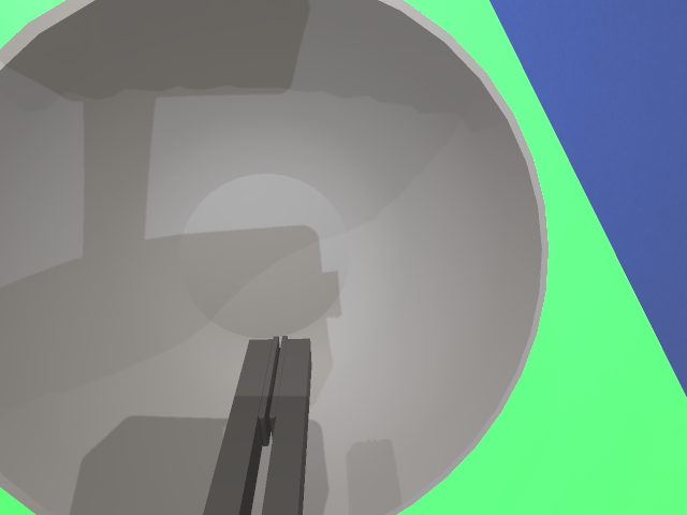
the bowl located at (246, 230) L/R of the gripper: left
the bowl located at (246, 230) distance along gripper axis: 8 centimetres
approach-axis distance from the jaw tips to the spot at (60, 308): 4 centimetres
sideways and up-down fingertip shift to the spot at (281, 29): left 0 centimetres; up 8 centimetres
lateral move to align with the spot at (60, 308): left 8 centimetres
